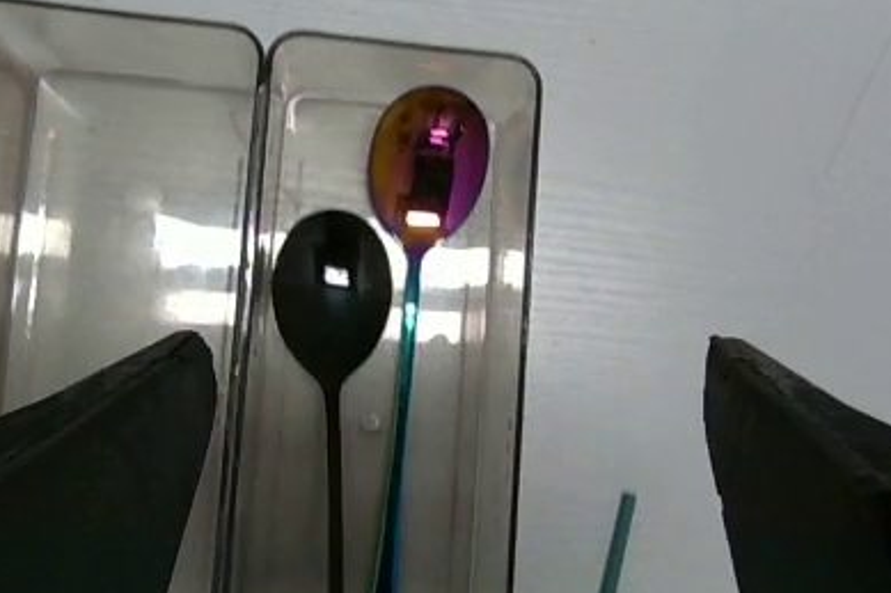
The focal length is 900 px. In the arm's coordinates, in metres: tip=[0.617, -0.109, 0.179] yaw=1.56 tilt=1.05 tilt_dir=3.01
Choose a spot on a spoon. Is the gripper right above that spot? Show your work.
Spoon: pixel (333, 271)
Where the gripper would land: (377, 375)
Offset right in the picture ≈ -0.016 m
Offset up in the picture ≈ 0.031 m
Picture right, in the arm's axes = (cos(yaw), sin(yaw)) = (cos(1.56), sin(1.56)) = (0.011, 1.000)
Picture up, in the arm's axes = (-sin(yaw), cos(yaw)) = (-1.000, 0.011)
Move = offset right × picture right + offset up × picture up = -0.016 × (0.011, 1.000) + 0.031 × (-1.000, 0.011) = (-0.031, -0.016) m
Goal = tip + move = (0.617, -0.109) + (-0.031, -0.016) = (0.586, -0.125) m
Length of the move = √((-0.031)² + (-0.016)²) = 0.035 m
Lined up (within 0.02 m)? 0.035 ≥ 0.02, so no
